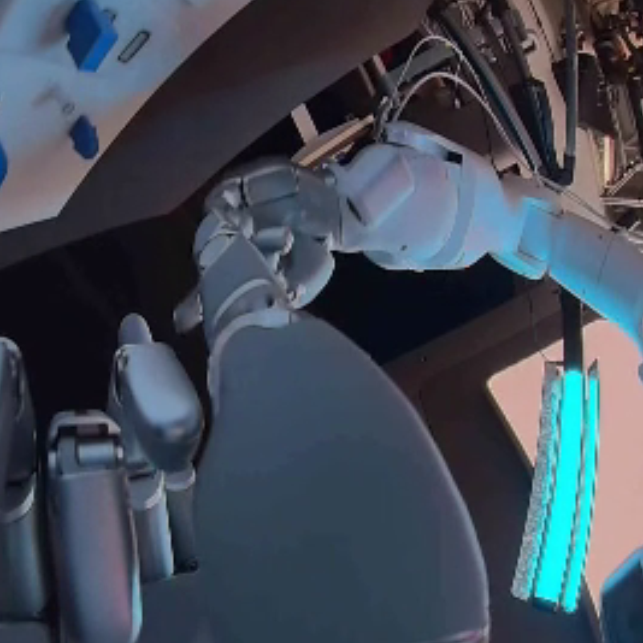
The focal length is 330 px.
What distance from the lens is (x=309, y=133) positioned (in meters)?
1.531

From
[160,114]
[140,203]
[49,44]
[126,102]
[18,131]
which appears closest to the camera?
[49,44]

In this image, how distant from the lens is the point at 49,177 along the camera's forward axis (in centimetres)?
19.9

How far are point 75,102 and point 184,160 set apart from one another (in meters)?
0.296

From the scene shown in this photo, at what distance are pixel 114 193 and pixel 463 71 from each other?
1332mm

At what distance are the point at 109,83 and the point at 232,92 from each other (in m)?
0.197

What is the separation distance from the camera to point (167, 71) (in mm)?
217

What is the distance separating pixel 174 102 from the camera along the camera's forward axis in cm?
27.4

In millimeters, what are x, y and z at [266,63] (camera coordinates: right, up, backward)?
(-48, 238, -334)

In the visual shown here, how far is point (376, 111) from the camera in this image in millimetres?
1350

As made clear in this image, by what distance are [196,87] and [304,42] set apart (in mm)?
142

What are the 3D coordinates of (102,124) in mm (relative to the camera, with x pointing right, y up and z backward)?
(-166, 138, -207)

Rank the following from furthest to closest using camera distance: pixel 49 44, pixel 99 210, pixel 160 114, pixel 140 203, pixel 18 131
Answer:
pixel 140 203 → pixel 99 210 → pixel 160 114 → pixel 18 131 → pixel 49 44

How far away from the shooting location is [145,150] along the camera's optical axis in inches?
12.66

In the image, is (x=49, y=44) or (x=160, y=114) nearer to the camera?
(x=49, y=44)

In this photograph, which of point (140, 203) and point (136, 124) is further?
point (140, 203)

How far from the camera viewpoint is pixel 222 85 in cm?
31.4

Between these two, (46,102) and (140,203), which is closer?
(46,102)

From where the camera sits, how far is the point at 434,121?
4.270ft

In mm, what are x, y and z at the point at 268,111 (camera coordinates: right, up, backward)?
(-73, 282, -507)

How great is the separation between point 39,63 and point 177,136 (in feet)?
0.829

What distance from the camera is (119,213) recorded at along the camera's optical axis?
42.5 cm

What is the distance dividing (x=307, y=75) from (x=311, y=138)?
1.160m
